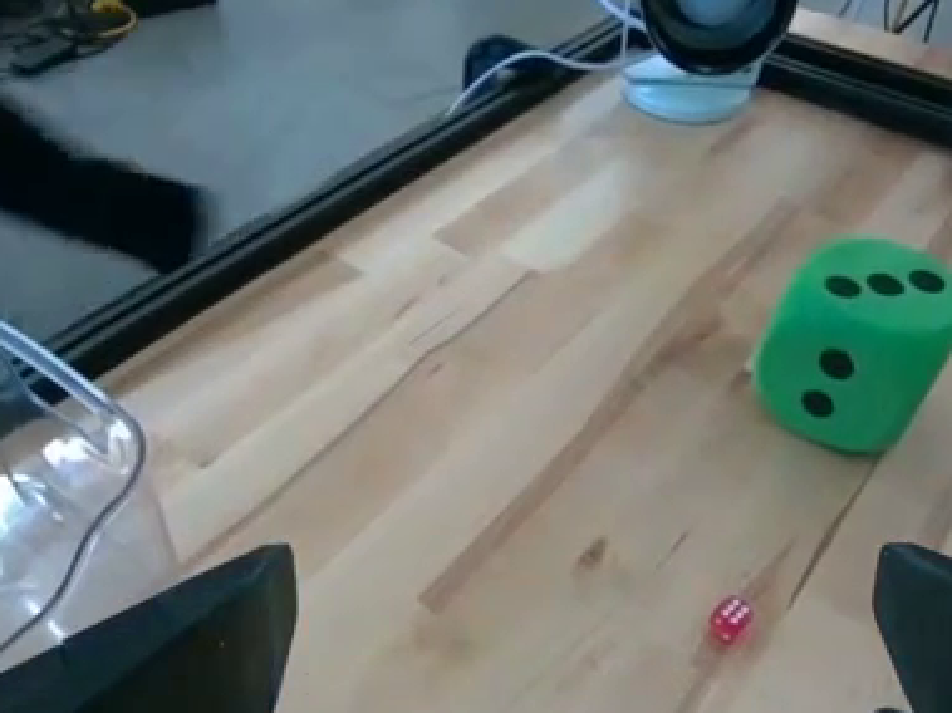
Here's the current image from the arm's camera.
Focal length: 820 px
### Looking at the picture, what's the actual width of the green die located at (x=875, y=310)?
about 3.0 inches

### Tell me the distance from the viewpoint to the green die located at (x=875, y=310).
about 14.5 inches

